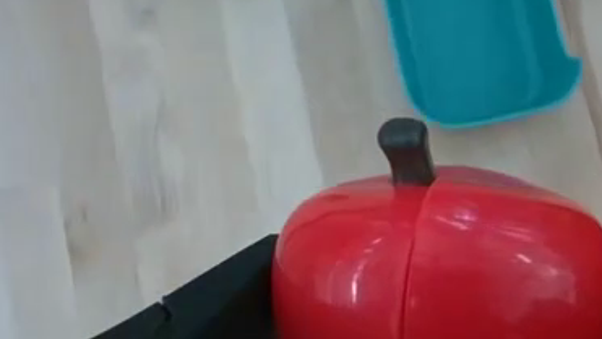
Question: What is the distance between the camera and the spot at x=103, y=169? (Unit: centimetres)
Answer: 39.7 cm.

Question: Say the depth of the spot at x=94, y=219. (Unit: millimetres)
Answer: 395 mm.

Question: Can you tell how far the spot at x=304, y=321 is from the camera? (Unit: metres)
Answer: 0.078 m.

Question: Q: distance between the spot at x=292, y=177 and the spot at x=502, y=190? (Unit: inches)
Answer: 11.4 in.

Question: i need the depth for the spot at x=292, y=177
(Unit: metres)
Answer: 0.366 m.

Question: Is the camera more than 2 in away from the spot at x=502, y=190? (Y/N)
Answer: Y.

